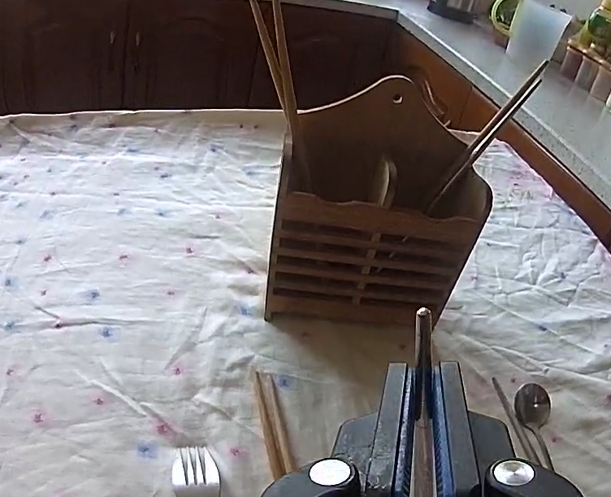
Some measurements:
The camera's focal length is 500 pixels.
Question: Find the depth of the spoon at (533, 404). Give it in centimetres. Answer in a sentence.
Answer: The depth of the spoon at (533, 404) is 34.3 cm.

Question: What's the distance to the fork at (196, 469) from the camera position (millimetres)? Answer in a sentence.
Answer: The fork at (196, 469) has a depth from the camera of 279 mm.

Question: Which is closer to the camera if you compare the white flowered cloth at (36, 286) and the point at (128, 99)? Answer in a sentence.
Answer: Of the two, the white flowered cloth at (36, 286) and the point at (128, 99), the one nearest the camera is the white flowered cloth at (36, 286).

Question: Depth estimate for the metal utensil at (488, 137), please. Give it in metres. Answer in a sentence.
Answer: The distance between the lens and the metal utensil at (488, 137) is 0.356 m.

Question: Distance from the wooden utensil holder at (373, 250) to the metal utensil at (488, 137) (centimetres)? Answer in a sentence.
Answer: The direct distance between the metal utensil at (488, 137) and the wooden utensil holder at (373, 250) works out to 12.4 cm.

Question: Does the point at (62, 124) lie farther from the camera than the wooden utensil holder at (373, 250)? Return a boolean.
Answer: true

